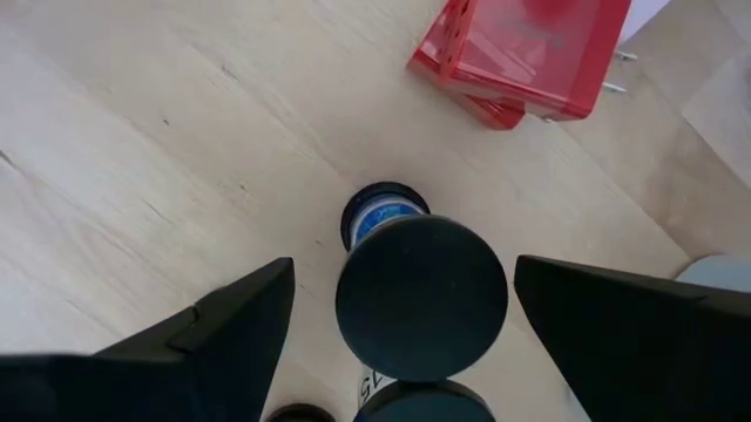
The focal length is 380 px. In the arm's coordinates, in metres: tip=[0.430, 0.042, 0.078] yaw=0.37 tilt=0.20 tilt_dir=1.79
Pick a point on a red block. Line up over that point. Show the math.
Red block: at (525, 50)
Going straight down, the gripper lands at: (411, 275)
Offset right in the image ≈ 0.045 m
Offset up in the image ≈ 0.071 m
Image right, in the arm's axes = (cos(yaw), sin(yaw)) = (cos(0.37), sin(0.37)) = (0.932, 0.362)
Image up, in the arm's axes = (-sin(yaw), cos(yaw)) = (-0.362, 0.932)
Move = offset right × image right + offset up × image up = 0.045 × (0.932, 0.362) + 0.071 × (-0.362, 0.932) = (0.016, 0.082) m
New position = tip + move = (0.430, 0.042) + (0.016, 0.082) = (0.446, 0.124) m
Length of the move = √(0.016² + 0.082²) = 0.084 m
Already lined up (within 0.02 m)? 0.084 ≥ 0.02, so no
